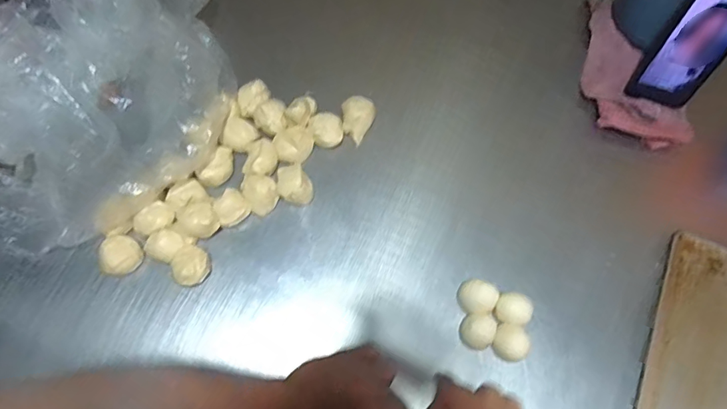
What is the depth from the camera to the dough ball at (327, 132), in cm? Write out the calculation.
Opposite edges: (326, 112), (326, 148)
Actual size parallel to the image plane ≈ 4.6 cm
Size in the image = 148 − 112 = 36 px
Focal length ≈ 450 px
Distance = focal length × actual size / size in the image = 450 × 4.6 / 36 = 57.5 cm
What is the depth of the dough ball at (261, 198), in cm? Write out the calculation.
Opposite edges: (259, 175), (259, 216)
Actual size parallel to the image plane ≈ 4.9 cm
Size in the image = 216 − 175 = 41 px
Distance = focal length × actual size / size in the image = 450 × 4.9 / 41 = 53.8 cm
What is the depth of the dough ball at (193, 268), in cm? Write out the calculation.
Opposite edges: (190, 245), (190, 286)
Actual size parallel to the image plane ≈ 4.6 cm
Size in the image = 286 − 245 = 41 px
Distance = focal length × actual size / size in the image = 450 × 4.6 / 41 = 50.5 cm
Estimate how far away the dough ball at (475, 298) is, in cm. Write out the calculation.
Opposite edges: (456, 295), (499, 295)
Actual size parallel to the image plane ≈ 4.8 cm
Size in the image = 499 − 456 = 43 px
Distance = focal length × actual size / size in the image = 450 × 4.8 / 43 = 50.2 cm
